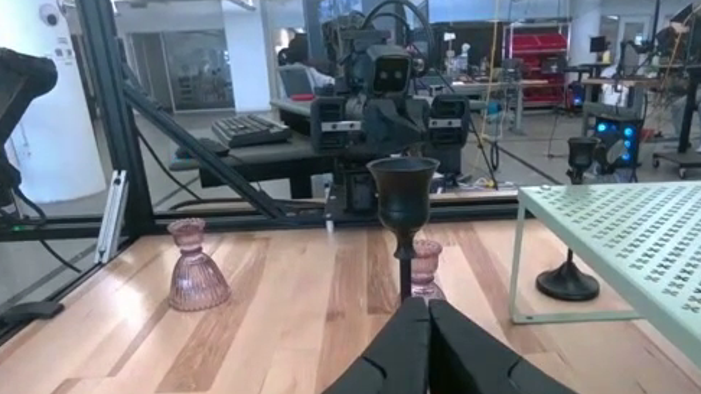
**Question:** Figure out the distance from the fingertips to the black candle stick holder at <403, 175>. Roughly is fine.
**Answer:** 11 cm, roughly.

